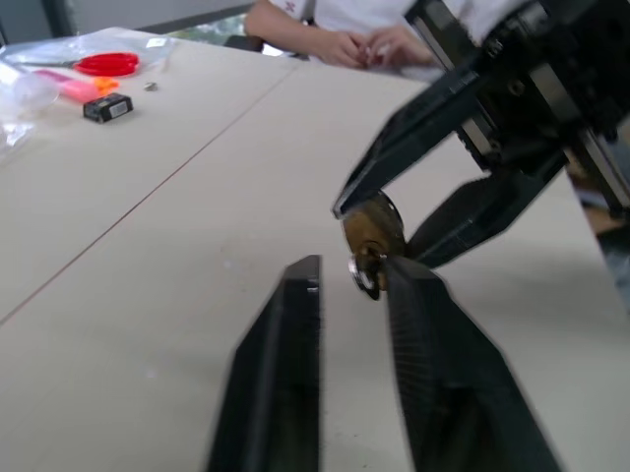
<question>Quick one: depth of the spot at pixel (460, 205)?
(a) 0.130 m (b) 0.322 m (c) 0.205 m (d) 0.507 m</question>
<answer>a</answer>
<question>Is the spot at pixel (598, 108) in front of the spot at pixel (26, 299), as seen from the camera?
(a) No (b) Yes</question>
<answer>b</answer>
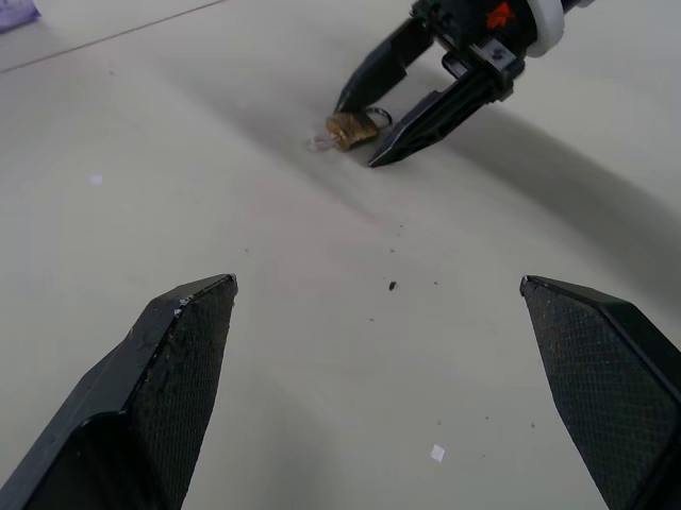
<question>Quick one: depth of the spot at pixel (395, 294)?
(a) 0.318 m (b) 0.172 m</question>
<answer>b</answer>
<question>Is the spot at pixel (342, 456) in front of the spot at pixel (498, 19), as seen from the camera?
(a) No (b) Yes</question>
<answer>b</answer>
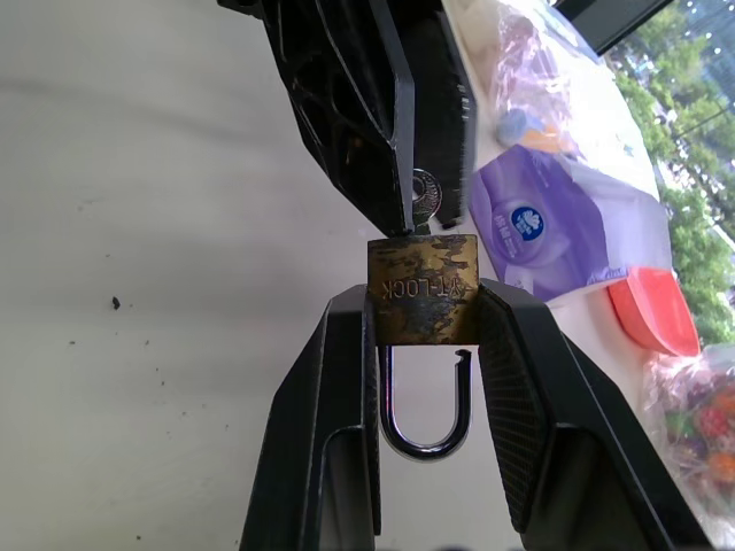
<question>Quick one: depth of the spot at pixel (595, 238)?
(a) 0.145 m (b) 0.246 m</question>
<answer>b</answer>
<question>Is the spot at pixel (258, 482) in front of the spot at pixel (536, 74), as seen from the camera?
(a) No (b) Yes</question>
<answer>b</answer>
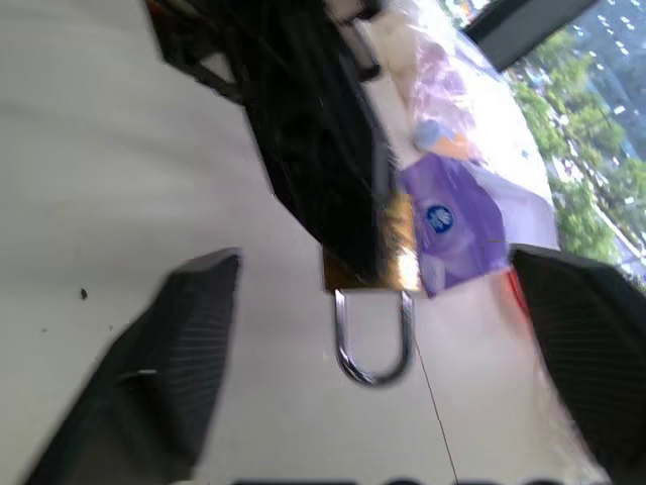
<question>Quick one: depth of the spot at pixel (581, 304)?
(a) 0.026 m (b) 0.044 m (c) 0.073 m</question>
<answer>c</answer>
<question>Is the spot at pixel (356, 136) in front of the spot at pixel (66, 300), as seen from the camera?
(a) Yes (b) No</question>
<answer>a</answer>
